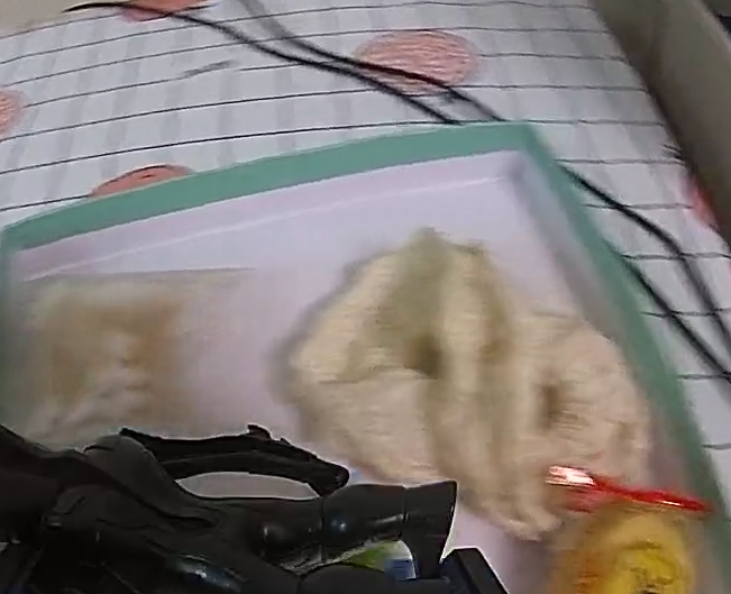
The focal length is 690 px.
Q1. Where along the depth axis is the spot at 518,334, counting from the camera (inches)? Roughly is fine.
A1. around 8 in

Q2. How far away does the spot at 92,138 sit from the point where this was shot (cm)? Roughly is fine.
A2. around 34 cm

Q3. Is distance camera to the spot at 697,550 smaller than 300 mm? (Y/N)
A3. Y

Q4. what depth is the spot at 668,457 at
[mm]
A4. around 215 mm

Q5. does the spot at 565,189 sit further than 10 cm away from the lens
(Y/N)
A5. Y

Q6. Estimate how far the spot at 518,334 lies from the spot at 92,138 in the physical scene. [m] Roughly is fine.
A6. around 0.25 m

